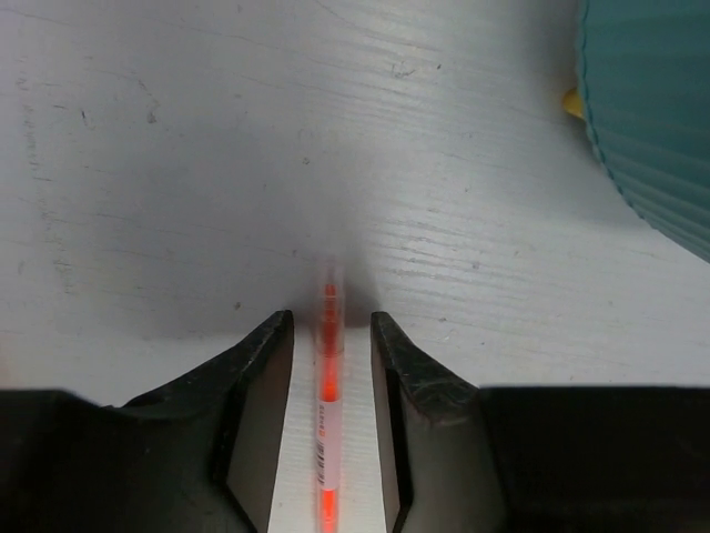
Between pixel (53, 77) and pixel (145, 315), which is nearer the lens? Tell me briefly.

Looks like pixel (53, 77).

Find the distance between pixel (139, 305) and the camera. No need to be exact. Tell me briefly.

Roughly 14 cm from the viewpoint.

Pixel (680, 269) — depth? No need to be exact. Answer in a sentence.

That's 16 cm.

